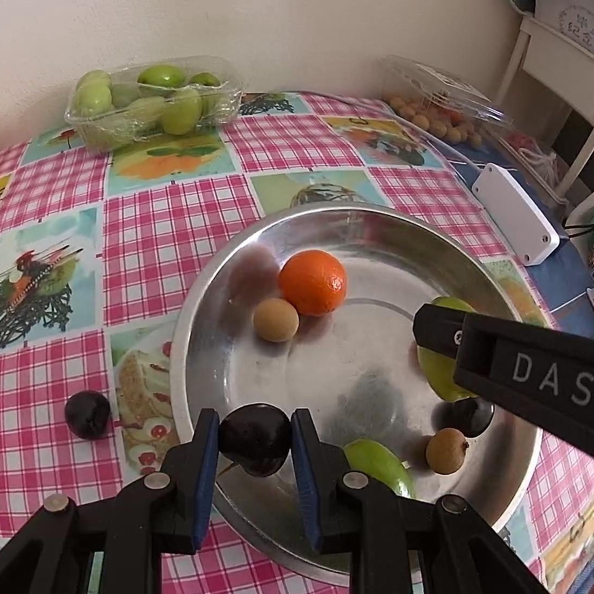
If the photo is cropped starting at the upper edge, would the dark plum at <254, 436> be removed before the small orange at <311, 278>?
no
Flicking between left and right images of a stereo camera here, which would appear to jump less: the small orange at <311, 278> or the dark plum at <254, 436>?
the small orange
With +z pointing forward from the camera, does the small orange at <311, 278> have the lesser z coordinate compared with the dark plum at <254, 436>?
no
